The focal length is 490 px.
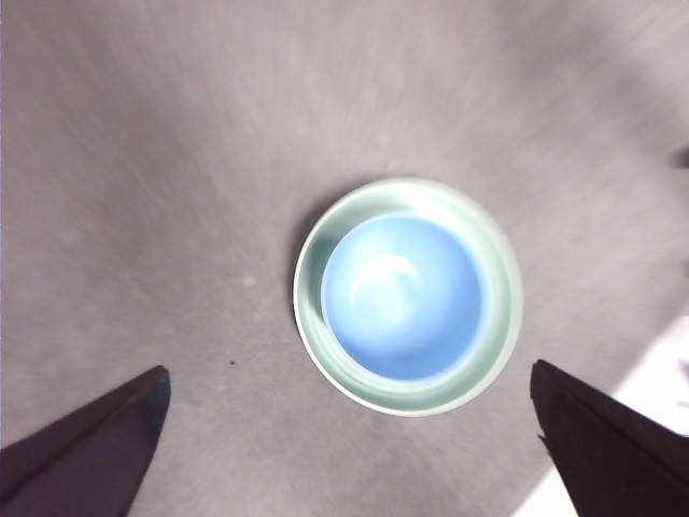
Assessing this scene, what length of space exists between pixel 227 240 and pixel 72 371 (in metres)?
0.16

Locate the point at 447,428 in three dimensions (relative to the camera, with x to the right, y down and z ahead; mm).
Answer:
(83, 148, 428)

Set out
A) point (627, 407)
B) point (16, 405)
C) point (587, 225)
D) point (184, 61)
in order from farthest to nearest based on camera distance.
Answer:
1. point (587, 225)
2. point (184, 61)
3. point (16, 405)
4. point (627, 407)

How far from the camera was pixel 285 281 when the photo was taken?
16.78 inches

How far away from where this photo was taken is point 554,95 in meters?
0.51

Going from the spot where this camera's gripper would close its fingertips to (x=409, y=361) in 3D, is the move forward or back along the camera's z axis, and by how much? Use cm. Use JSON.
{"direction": "forward", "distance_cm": 29.3}

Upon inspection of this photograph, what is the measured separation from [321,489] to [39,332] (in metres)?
0.26

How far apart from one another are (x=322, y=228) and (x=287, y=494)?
220mm

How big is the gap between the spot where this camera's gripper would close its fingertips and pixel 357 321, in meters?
0.30

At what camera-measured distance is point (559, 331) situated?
1.519 ft

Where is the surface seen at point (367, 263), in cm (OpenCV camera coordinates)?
(1.4, 0.4, 44.0)

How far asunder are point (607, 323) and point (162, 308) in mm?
409

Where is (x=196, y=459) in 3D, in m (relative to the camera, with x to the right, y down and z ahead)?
(-0.123, 0.158, 0.387)

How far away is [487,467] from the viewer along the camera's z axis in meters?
0.43

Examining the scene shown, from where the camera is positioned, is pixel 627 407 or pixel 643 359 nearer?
pixel 627 407

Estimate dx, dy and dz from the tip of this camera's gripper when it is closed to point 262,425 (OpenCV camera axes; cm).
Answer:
(-7.5, 10.7, 27.7)

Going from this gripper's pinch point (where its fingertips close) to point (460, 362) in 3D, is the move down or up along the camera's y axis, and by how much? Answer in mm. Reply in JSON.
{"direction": "down", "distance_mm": 57}

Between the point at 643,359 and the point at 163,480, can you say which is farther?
the point at 643,359

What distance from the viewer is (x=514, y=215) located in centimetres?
47.7

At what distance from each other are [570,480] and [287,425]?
0.33 m

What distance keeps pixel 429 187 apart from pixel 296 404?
22.4 centimetres

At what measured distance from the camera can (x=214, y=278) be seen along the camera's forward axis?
416 millimetres

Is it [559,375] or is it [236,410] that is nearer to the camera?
[559,375]

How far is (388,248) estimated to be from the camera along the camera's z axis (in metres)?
0.44

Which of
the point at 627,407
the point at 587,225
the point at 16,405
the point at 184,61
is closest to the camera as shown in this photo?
the point at 627,407

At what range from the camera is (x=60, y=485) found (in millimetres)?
83

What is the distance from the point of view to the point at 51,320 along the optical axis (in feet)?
1.28
